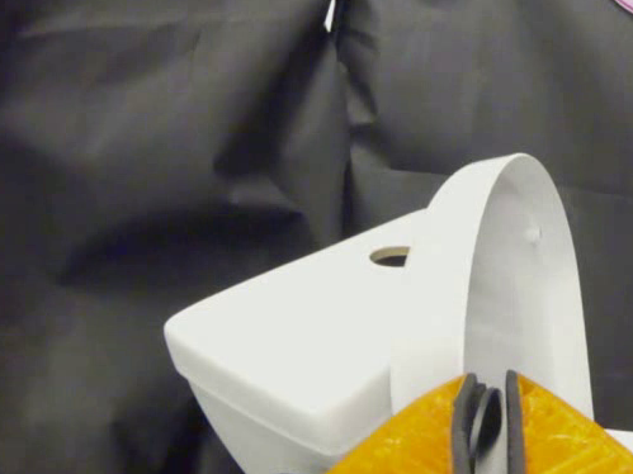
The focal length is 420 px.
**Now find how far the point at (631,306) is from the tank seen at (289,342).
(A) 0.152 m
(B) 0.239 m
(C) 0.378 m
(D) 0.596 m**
D

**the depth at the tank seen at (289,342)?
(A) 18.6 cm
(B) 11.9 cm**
A

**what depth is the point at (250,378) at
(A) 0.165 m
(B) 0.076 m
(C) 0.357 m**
A

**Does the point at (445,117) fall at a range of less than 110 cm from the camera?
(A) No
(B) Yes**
B

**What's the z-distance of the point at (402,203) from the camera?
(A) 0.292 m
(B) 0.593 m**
B

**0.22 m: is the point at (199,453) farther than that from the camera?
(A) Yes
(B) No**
A

